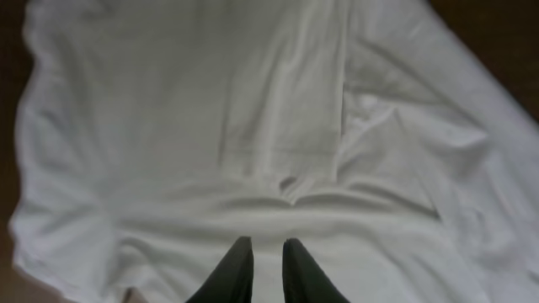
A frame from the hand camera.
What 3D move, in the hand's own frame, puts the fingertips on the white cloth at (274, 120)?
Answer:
right: 0.5 centimetres; up: 0.6 centimetres; forward: 12.4 centimetres
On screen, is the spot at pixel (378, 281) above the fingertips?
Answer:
no
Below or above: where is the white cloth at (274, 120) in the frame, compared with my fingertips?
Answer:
above
